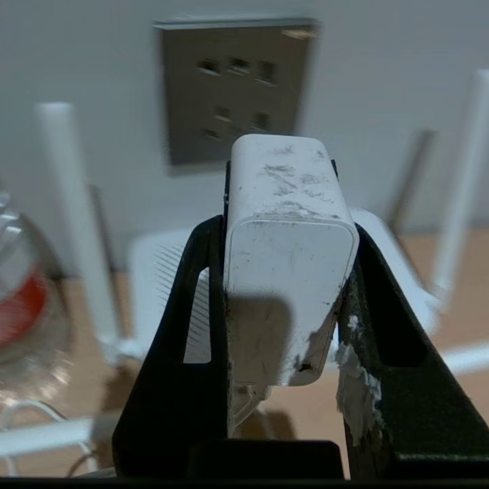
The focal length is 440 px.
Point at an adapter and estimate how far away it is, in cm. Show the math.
Location: (286, 252)
Endpoints: (223, 272), (347, 279)
Apparent size = √((347 - 223)² + (279 - 272)²) = 124 px
Actual size ≈ 2.8 cm
Depth = focal length × actual size / apparent size = 440 × 2.8 / 124 = 9.9 cm
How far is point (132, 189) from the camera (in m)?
0.316
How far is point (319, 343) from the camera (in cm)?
11.4
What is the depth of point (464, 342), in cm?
32.9
